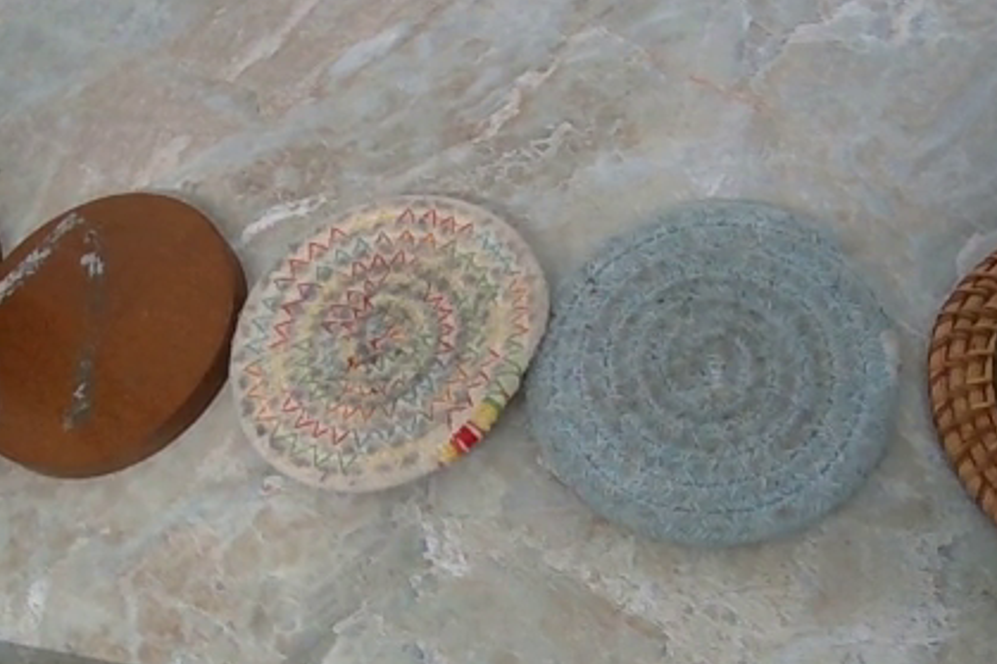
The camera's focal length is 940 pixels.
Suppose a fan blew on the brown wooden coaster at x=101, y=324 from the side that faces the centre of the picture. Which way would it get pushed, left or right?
Left

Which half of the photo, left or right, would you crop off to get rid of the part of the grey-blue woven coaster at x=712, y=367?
Right

